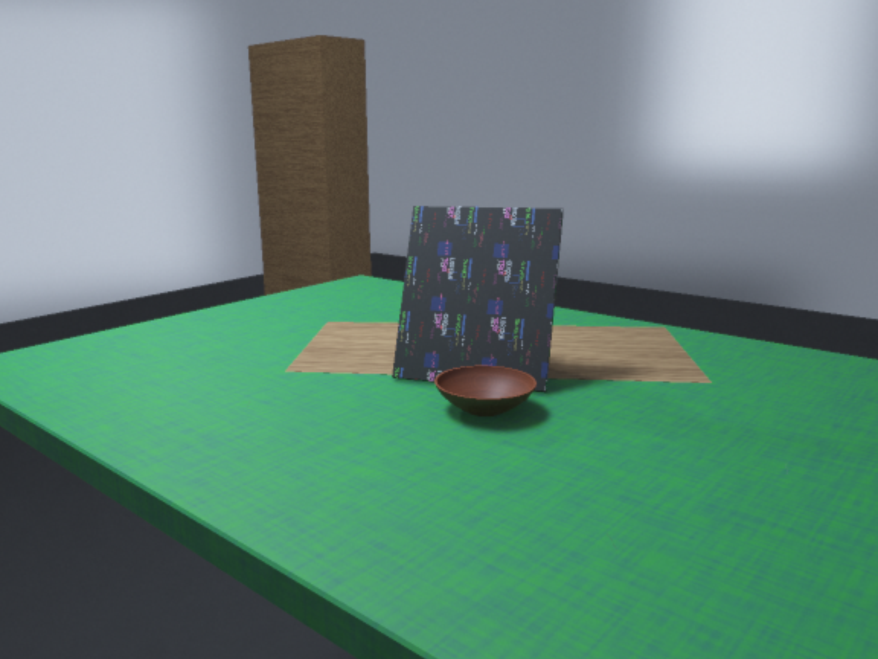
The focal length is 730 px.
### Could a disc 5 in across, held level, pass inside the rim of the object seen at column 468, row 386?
No.

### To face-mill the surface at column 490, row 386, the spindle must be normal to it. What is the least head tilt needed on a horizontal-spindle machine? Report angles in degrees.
51

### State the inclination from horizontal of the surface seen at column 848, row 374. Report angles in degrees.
0

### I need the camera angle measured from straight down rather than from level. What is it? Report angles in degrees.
75

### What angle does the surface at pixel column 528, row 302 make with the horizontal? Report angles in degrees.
64

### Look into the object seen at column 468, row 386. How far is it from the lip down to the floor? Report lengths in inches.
1

